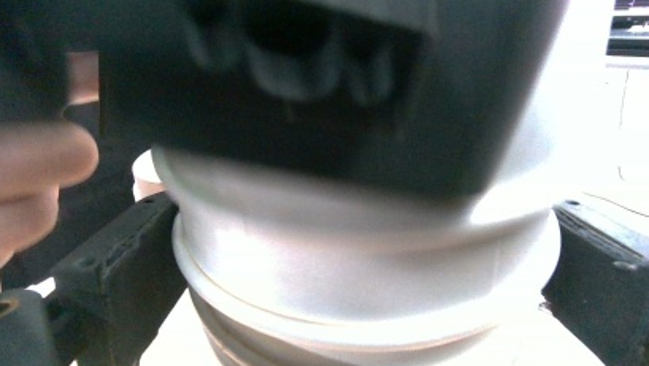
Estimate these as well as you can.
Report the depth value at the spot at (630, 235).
~70 mm
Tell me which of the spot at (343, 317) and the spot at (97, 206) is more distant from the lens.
the spot at (97, 206)
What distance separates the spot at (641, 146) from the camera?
~1339 mm
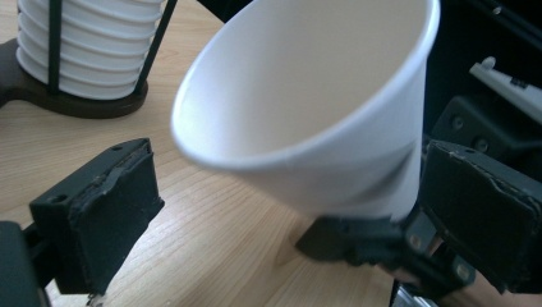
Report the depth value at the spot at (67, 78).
~207 mm
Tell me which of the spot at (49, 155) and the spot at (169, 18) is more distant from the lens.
the spot at (169, 18)
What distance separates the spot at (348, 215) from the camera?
~109 mm
